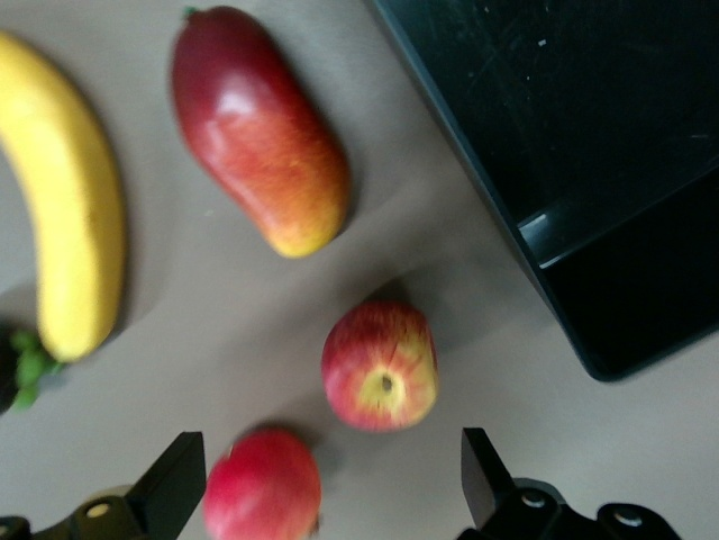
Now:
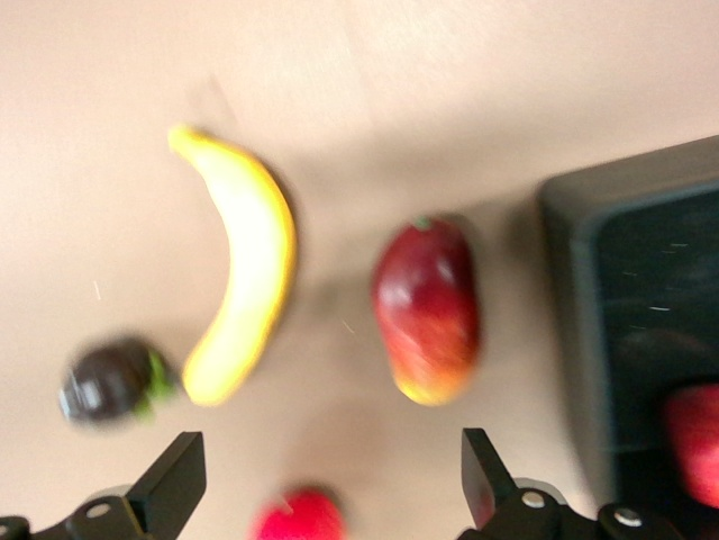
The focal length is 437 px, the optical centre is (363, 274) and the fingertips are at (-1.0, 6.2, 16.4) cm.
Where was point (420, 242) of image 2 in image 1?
[203, 32]
